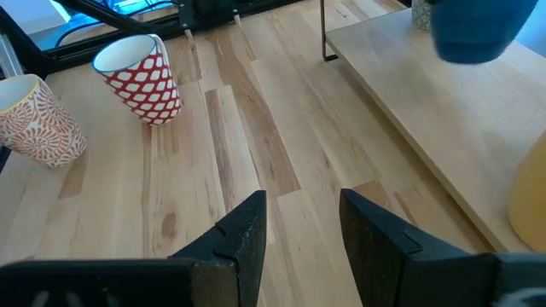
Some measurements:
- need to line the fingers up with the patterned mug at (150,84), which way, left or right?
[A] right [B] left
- B
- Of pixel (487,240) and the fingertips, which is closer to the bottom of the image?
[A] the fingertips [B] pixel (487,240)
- B
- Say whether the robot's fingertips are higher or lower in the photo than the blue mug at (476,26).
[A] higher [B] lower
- B
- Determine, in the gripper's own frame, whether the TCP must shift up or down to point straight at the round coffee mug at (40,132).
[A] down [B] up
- A
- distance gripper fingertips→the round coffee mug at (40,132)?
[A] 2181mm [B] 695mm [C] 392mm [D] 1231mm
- C
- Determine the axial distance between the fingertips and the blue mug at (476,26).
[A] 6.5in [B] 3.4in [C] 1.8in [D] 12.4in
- A
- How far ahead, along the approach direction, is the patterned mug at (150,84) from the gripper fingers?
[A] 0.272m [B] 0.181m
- A
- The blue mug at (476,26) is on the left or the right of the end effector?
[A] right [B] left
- A
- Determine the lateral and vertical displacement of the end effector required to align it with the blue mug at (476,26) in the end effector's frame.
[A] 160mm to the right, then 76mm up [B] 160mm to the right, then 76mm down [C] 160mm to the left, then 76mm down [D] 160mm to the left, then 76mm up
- A
